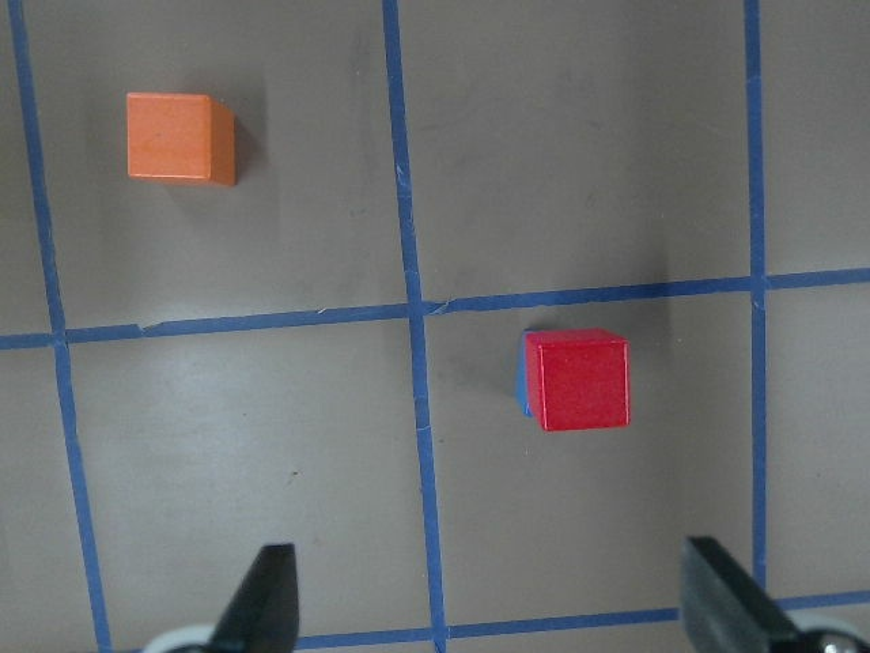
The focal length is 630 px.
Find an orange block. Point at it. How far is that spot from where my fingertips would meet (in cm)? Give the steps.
Where the fingertips would meet: at (484, 554), depth ≈ 16.0 cm
Orange block: at (180, 132), depth ≈ 37.0 cm
Ahead = object depth - fingertip depth = 37.0 - 16.0 = 21.0 cm
Right of the fingertips ≈ -16.3 cm
Down from the fingertips ≈ -17.1 cm
Straight-line distance = √(ahead² + right² + down²) = √(21.0² + (-16.3)² + (-17.1)²) = 31.6 cm
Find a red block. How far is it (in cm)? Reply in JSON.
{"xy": [575, 367], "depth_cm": 35.2}
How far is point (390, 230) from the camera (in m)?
0.427
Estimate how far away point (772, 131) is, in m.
0.422
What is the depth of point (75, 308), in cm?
43.1
